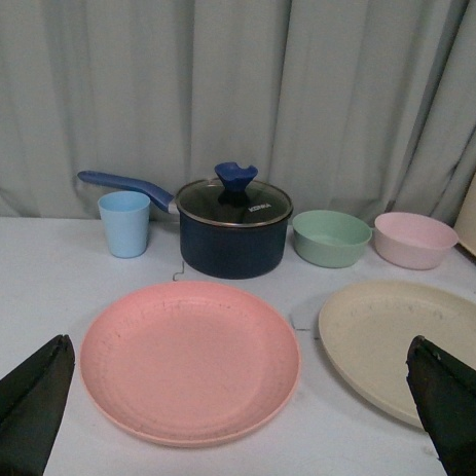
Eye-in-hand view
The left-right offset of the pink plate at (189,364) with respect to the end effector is 0.014 m to the left.
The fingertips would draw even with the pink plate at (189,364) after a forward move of 0.242 m.
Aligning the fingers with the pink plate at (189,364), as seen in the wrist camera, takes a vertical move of 0.253 m down.
